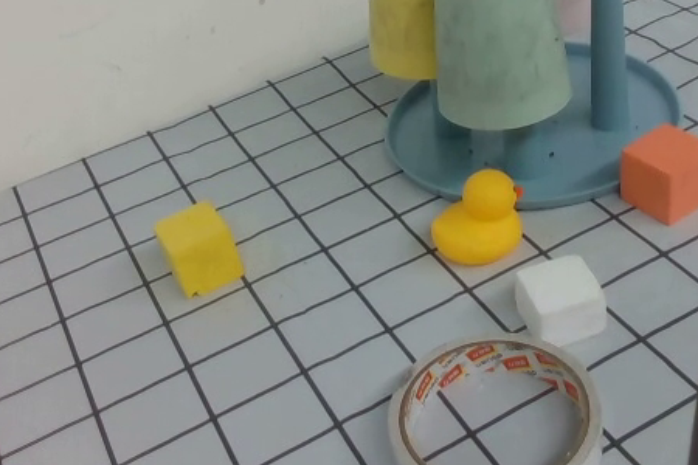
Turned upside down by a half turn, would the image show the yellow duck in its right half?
No.
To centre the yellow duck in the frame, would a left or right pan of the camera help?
Right.
